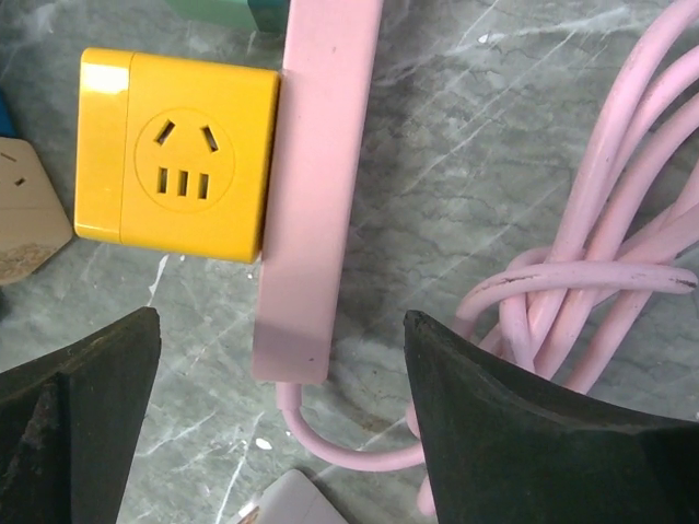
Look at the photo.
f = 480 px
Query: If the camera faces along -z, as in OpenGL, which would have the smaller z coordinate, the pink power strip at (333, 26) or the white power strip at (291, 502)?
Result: the white power strip
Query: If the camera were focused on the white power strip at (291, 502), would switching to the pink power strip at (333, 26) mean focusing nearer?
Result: yes
